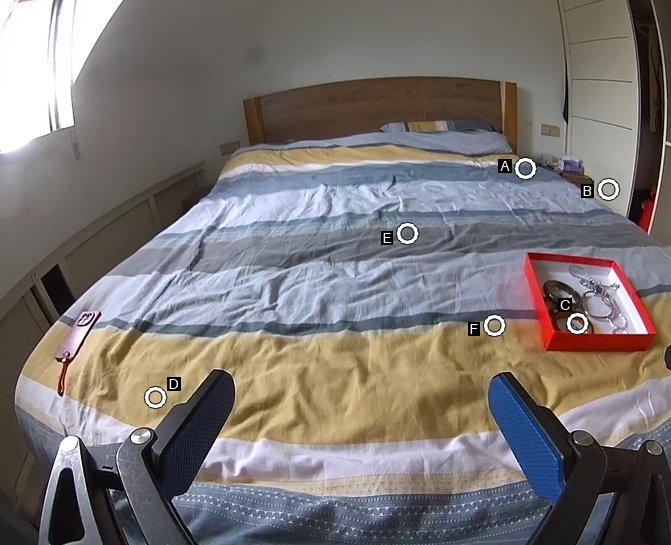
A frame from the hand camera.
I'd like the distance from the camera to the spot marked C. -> 346 mm.
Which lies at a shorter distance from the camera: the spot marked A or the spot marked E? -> The spot marked E.
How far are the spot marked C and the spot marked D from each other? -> 638 mm.
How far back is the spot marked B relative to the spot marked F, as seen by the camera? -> 863 mm.
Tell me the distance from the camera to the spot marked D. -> 342 mm.
